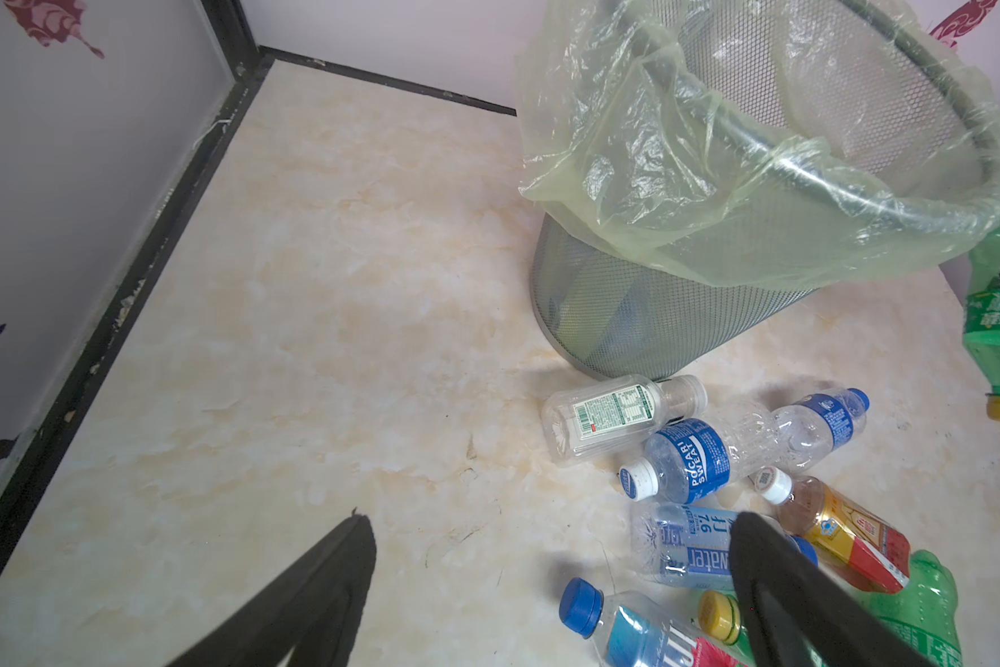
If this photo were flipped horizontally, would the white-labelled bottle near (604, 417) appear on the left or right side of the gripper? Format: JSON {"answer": "left"}
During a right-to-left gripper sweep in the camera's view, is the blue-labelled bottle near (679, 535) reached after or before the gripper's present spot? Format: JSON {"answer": "before"}
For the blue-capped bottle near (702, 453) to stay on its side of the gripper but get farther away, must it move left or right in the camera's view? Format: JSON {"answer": "right"}
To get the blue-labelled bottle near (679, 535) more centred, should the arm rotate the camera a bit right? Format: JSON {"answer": "yes"}
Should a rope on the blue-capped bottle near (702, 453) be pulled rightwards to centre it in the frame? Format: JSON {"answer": "no"}
